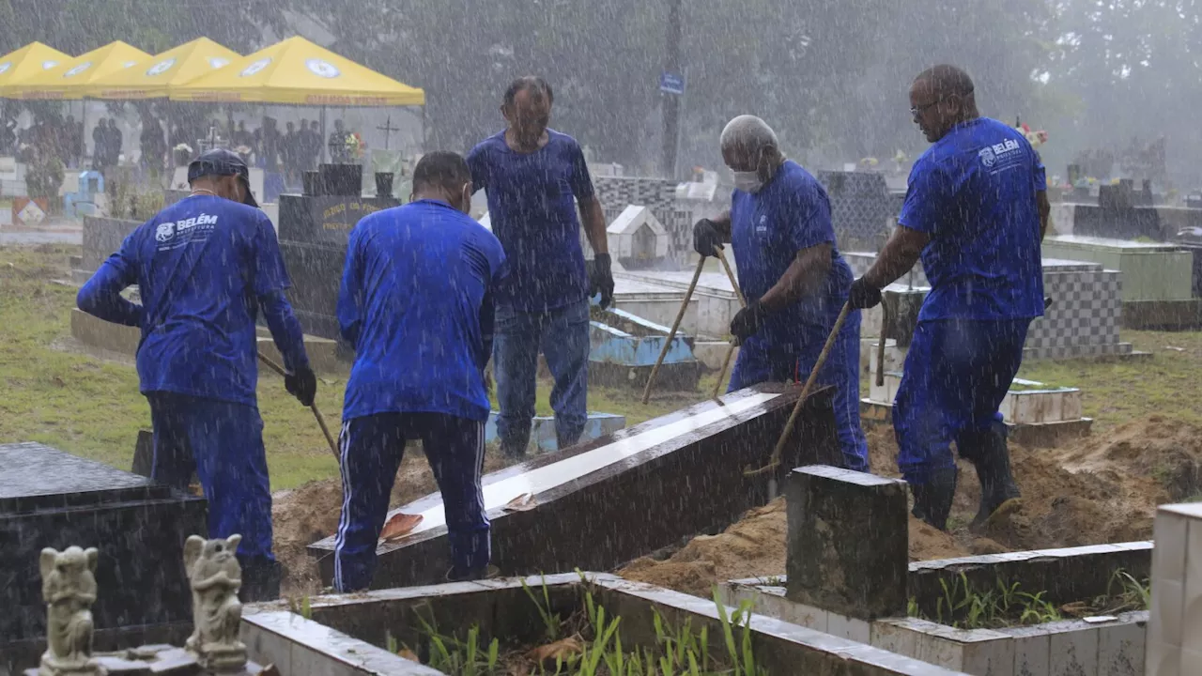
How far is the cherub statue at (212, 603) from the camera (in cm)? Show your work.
Opposite edges: (214, 539), (217, 673)
Actual size ≈ 23.8 cm
Apparent size = √((217 − 214)² + (673 − 539)²) = 134 px
Focal length ≈ 1570 px
Distance from the camera = focal length × actual size ÷ apparent size = 1570 × 23.8 ÷ 134 = 278.9 cm
